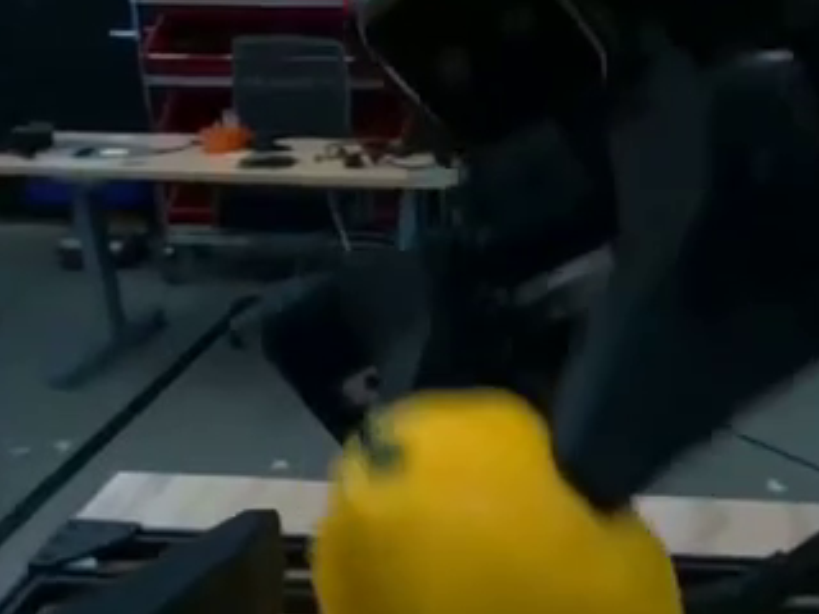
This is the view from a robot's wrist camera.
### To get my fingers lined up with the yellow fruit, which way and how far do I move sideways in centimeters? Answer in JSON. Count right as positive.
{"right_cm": -1.2}

